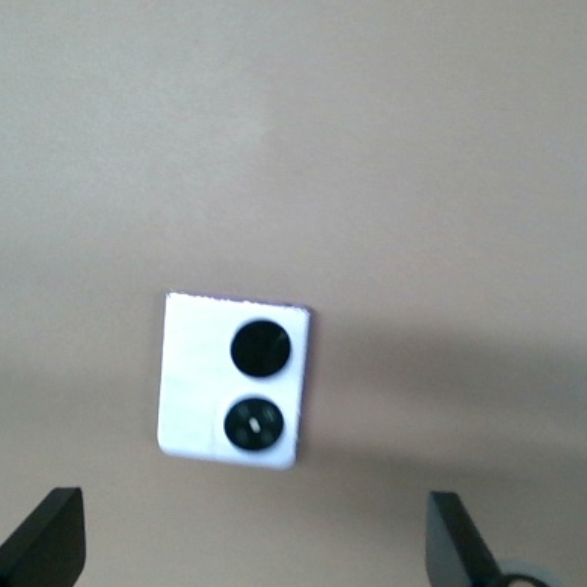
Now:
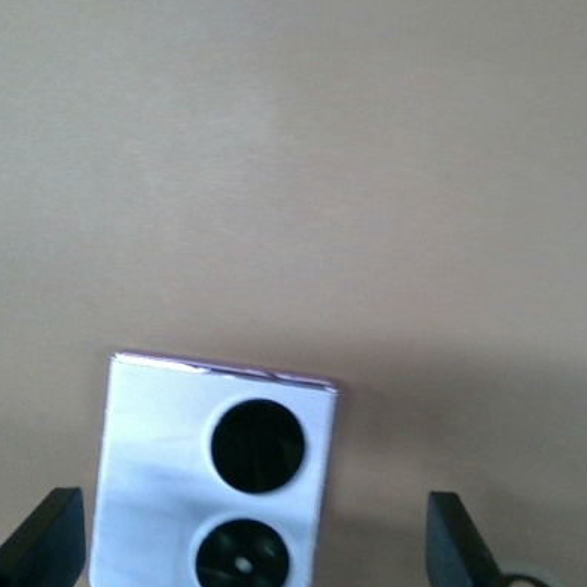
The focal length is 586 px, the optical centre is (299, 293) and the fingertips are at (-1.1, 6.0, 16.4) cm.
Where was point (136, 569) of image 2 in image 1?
[186, 430]
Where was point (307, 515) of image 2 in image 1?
[293, 392]
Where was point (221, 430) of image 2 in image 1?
[236, 339]
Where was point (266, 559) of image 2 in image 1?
[268, 421]
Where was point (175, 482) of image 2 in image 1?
[209, 373]
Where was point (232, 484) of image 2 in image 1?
[245, 373]
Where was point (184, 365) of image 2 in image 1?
[213, 299]
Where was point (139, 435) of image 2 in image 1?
[186, 344]
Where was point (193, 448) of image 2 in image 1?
[220, 351]
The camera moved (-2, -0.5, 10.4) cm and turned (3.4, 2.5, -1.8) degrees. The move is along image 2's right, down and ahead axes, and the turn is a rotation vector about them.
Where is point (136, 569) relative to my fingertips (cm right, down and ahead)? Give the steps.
Match in image 1: (186, 430)
Lens distortion: small
With the camera's turn undone = (186, 430) rotated by (-3.4, -2.5, 1.8) degrees = (152, 465)
Disparity in y = 465 - 569 = -104 px
Pixels from centre = 465 - 293 = 172 px
Depth = (focal length * move down - pixels from centre * move ahead) / disparity = (586 * (-0.5) - 172 * 10.4) / (-104) = (-293 - 1788.8) / (-104) = -2081.8 / (-104) = 20.0 cm
Right of the camera = (x - centre x) * depth / focal length = (136 - 299) * 20.0 / 586 = -5.6 cm
Down from the camera = (y - centre y) * depth / focal length = (569 - 293) * 20.0 / 586 = 9.4 cm
Offset = (right, down, depth) - fingertips = (-5.6, 9.4, 20.0) - (-1.1, 6.0, 16.4) = (-4.5, 3.4, 3.6) cm
Would closing now pinch that exact spot? no
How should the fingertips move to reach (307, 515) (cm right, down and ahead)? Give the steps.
Match in image 1: (293, 392)
Lens distortion: small
With the camera's turn undone = (293, 392) rotated by (-3.4, -2.5, 1.8) degrees = (263, 428)
Disparity in y = 428 - 515 = -87 px
Pixels from centre = 428 - 293 = 135 px
Depth = (focal length * move down - pixels from centre * move ahead) / disparity = (586 * (-0.5) - 135 * 10.4) / (-87) = (-293 - 1404) / (-87) = -1697 / (-87) = 19.5 cm
Right of the camera = (x - centre x) * depth / focal length = (307 - 299) * 19.5 / 586 = 0.3 cm
Down from the camera = (y - centre y) * depth / focal length = (515 - 293) * 19.5 / 586 = 7.4 cm
Offset = (right, down, depth) - fingertips = (0.3, 7.4, 19.5) - (-1.1, 6.0, 16.4) = (1.4, 1.4, 3.1) cm
Would closing now pinch that exact spot? no
